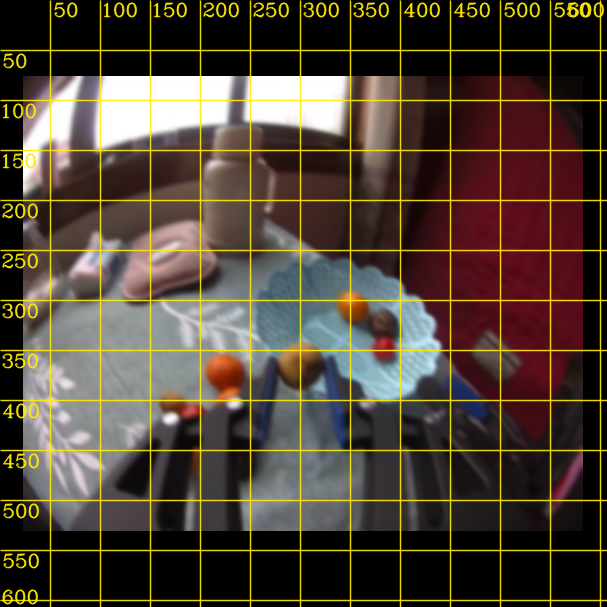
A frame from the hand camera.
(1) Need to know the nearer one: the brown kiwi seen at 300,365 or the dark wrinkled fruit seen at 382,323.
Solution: brown kiwi
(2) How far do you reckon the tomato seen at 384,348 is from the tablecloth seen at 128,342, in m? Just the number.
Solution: 0.322
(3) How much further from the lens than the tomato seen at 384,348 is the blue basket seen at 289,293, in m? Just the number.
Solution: 0.049
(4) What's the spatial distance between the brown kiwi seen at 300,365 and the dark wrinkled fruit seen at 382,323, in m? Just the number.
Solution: 0.183
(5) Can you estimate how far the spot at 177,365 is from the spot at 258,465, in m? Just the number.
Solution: 0.139
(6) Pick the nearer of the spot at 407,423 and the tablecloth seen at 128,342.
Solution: spot at 407,423
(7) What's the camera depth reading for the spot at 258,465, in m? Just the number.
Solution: 0.149
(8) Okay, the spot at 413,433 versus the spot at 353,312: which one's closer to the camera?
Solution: spot at 413,433
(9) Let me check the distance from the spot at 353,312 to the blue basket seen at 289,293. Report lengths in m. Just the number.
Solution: 0.088
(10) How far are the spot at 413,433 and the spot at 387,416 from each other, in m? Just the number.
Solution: 0.013
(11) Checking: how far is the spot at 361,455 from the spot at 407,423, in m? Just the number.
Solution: 0.136
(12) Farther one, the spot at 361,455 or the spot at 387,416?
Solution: spot at 361,455
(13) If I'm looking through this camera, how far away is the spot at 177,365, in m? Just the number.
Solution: 0.209
